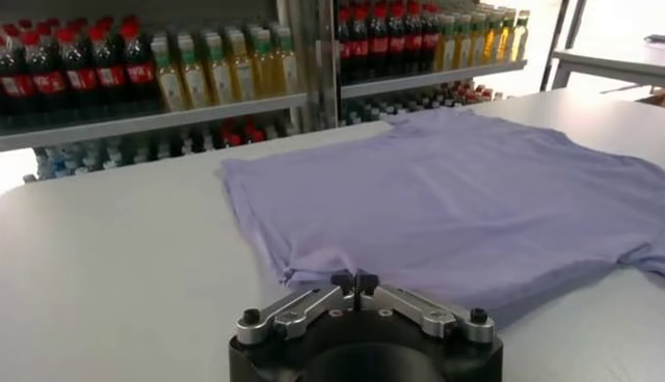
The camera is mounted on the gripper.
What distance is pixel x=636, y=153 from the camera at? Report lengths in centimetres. 53 cm.
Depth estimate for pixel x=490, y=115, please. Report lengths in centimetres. 70 cm.
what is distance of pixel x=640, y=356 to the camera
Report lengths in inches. 9 in.
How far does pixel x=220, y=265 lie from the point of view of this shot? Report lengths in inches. 14 in.
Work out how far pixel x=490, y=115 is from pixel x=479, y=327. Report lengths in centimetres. 64 cm.
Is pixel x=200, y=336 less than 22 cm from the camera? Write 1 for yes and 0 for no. 0
